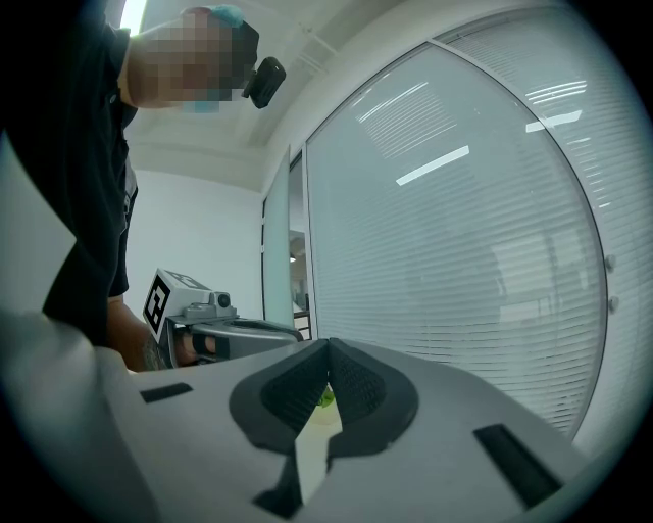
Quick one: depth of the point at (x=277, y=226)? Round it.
111 centimetres
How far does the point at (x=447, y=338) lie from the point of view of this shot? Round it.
36 centimetres
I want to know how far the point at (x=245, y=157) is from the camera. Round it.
180 centimetres
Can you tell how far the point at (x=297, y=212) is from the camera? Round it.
102 centimetres
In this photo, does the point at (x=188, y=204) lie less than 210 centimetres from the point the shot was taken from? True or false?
true
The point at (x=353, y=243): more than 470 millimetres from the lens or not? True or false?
true
